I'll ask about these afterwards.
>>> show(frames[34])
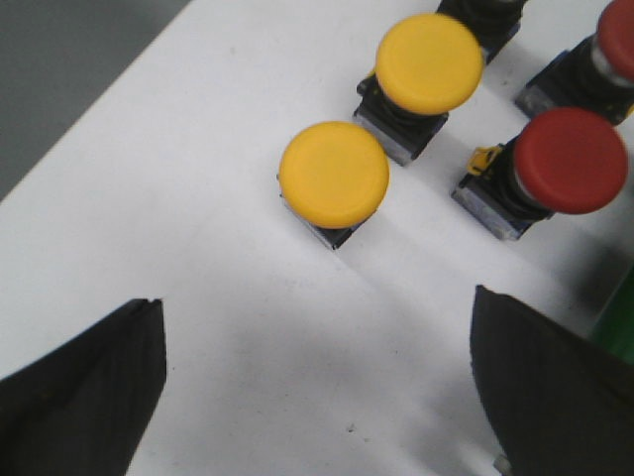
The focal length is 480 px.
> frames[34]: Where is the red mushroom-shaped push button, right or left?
right
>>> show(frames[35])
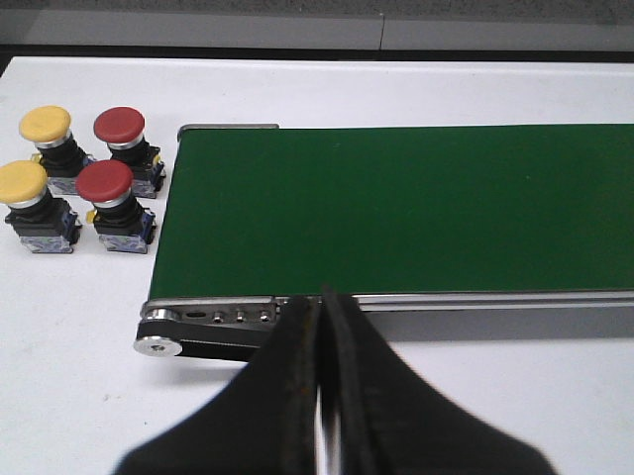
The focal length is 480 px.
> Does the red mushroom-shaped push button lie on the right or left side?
left
